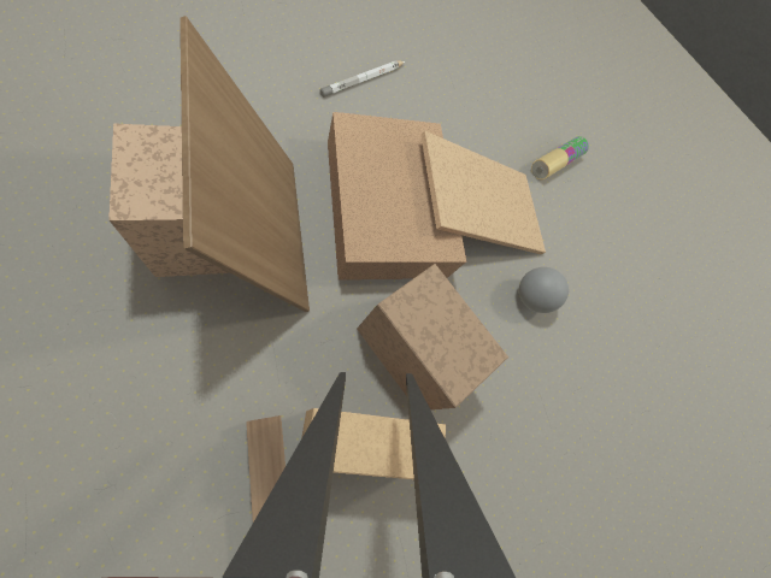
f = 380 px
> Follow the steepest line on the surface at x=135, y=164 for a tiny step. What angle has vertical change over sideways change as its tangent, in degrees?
0 degrees.
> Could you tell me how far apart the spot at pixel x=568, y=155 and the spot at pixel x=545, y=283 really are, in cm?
16.5 cm.
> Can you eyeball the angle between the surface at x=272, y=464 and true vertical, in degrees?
90 degrees.
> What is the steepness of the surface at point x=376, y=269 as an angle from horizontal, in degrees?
90 degrees.
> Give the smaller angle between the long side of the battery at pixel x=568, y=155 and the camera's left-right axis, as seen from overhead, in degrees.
37 degrees.
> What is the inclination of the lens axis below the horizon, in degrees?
66 degrees.
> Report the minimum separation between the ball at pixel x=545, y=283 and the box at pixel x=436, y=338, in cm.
7.8 cm.
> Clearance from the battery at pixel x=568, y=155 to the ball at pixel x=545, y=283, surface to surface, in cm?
11.0 cm.
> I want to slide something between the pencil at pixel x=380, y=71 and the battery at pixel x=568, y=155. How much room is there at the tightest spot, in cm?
16.8 cm.
